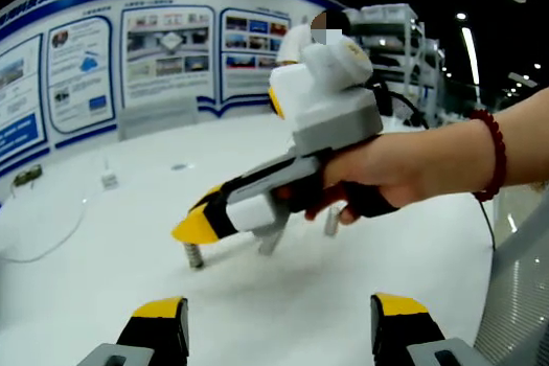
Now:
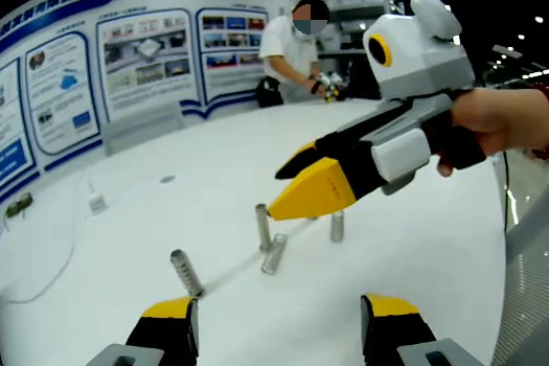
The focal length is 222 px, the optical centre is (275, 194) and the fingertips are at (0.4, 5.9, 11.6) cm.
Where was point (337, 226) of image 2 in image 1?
[331, 222]
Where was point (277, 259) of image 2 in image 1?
[274, 244]
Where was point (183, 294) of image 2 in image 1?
[184, 265]
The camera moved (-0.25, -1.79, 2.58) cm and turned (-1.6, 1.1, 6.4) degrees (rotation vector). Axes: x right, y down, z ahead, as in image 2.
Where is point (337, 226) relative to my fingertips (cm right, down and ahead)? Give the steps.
Match in image 1: (331, 222)
Lens distortion: small
With the camera's turn undone = (331, 222) rotated by (1.6, -1.1, -6.4) degrees = (329, 209)
Shift in y = 209 - 226 = -17 px
Pixels from centre = 209 - 194 = 15 px
Depth = (focal length * move down - pixels from centre * move ahead) / shift = (222 * (-1.79) - 15 * 2.58) / (-17) = (-397.38 - 38.7) / (-17) = -436.08 / (-17) = 25.7 cm
Right of the camera ~ 7.4 cm
Down from the camera ~ 3.8 cm
From the fingertips = (right, down, depth) - fingertips = (7.4, 3.8, 25.7) - (0.4, 5.9, 11.6) = (7.0, -2.1, 14.1) cm
Between the fingers? no
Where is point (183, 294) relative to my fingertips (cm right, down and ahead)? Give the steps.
Match in image 1: (184, 265)
Lens distortion: too large to triangulate
Depth by eye ~ 19.6 cm
Right of the camera ~ -9.3 cm
Down from the camera ~ 10.2 cm
From the fingertips = (right, down, depth) - fingertips = (-9.3, 10.2, 19.6) - (0.4, 5.9, 11.6) = (-9.7, 4.3, 8.0) cm
Between the fingers? no
